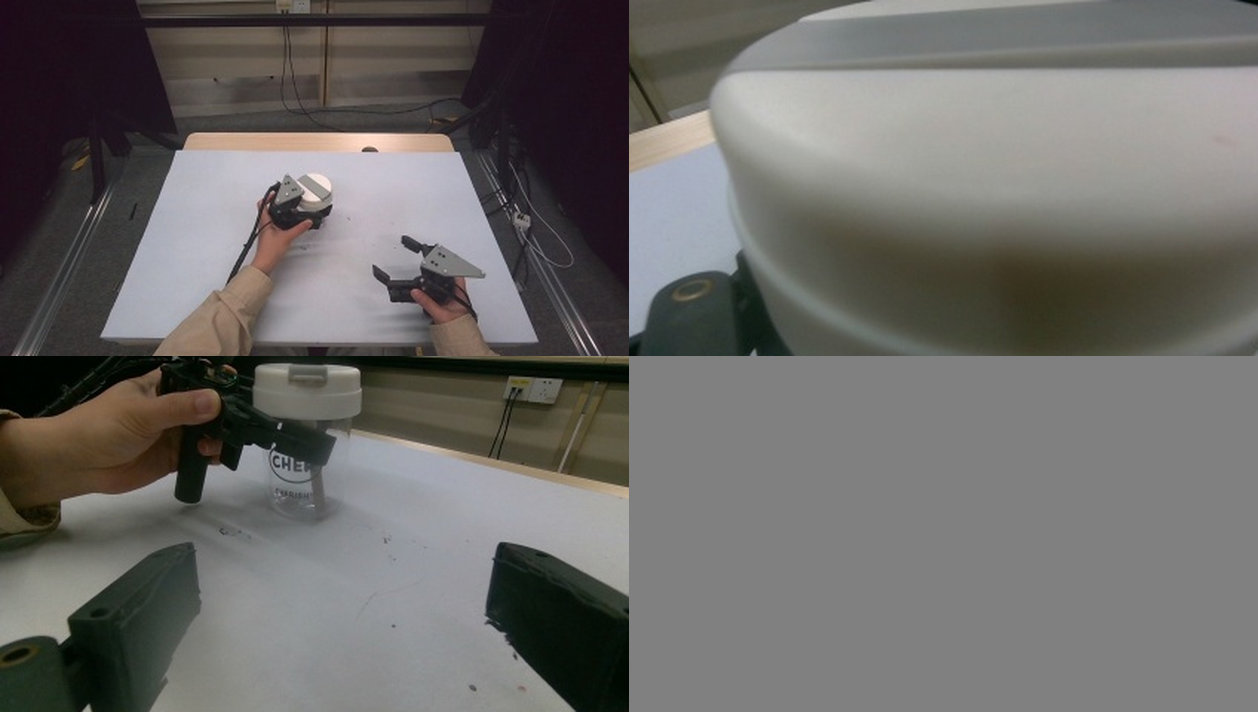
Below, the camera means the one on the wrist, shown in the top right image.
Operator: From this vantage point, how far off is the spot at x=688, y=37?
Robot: 1.133m
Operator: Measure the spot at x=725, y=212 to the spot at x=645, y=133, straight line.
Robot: 0.174m
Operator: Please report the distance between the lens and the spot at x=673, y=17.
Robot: 1.090m
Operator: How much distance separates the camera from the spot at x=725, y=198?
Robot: 0.200m
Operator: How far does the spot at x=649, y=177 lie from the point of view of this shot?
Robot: 0.215m
